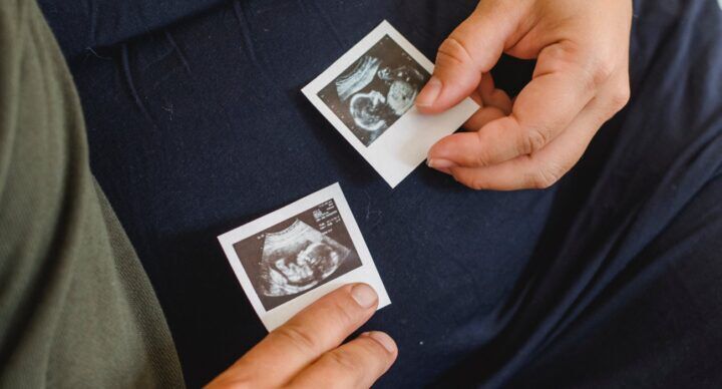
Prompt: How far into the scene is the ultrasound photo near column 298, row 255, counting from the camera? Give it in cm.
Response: 30.8 cm

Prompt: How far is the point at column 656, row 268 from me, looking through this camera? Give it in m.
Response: 0.295 m

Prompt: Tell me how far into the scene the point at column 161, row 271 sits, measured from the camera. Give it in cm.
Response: 29.2 cm

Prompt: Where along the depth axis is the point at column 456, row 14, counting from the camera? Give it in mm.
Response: 323 mm

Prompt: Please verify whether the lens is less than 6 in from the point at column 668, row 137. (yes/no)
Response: no

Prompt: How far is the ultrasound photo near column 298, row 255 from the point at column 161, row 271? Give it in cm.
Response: 5.3 cm

